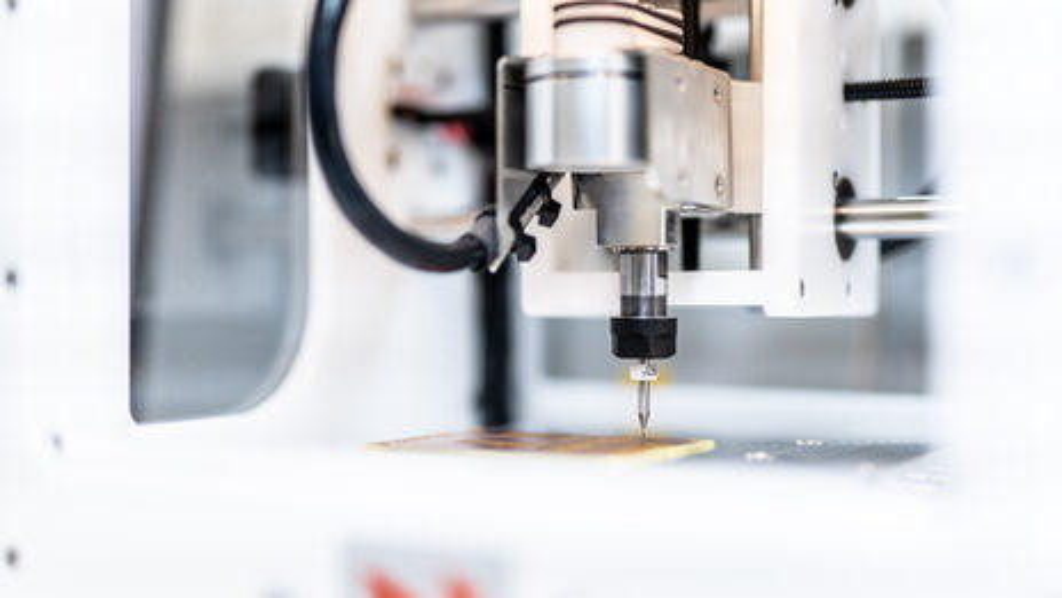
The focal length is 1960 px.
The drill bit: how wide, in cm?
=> 0.3 cm
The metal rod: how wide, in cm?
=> 1.1 cm
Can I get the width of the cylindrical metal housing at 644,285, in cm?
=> 1.3 cm
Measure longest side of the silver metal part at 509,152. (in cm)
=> 5.7 cm
